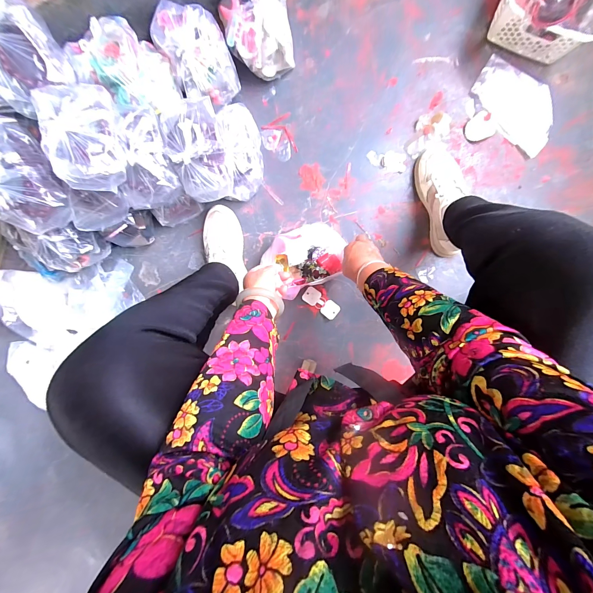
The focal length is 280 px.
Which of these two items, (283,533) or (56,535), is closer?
(283,533)

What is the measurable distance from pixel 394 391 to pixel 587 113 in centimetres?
83.7

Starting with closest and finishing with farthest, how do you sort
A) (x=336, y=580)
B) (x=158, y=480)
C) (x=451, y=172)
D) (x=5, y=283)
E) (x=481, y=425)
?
1. (x=336, y=580)
2. (x=481, y=425)
3. (x=158, y=480)
4. (x=451, y=172)
5. (x=5, y=283)

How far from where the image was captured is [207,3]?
0.588 m

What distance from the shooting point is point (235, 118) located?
0.594m

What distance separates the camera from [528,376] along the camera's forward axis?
8.13 inches

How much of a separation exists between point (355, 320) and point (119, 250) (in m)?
0.647

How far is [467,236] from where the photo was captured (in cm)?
47.4

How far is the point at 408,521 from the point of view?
15.2 centimetres

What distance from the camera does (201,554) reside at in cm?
16.8

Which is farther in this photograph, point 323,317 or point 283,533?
point 323,317

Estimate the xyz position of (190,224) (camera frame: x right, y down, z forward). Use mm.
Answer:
(-268, -182, 708)

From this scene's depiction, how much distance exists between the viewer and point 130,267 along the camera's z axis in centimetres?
72.7

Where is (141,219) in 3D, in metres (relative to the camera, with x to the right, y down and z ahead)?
(-0.358, -0.178, 0.646)

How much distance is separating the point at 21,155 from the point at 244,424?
1.959 ft

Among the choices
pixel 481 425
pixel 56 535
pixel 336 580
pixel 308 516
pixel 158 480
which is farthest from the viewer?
pixel 56 535

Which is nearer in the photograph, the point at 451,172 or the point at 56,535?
the point at 451,172

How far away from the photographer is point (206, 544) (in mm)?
173

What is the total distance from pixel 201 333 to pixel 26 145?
0.473m

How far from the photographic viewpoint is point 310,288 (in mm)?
701

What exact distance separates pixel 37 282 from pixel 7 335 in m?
0.198

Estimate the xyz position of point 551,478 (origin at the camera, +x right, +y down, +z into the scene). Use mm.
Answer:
(135, 96, 147)

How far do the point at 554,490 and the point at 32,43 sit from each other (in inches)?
31.48
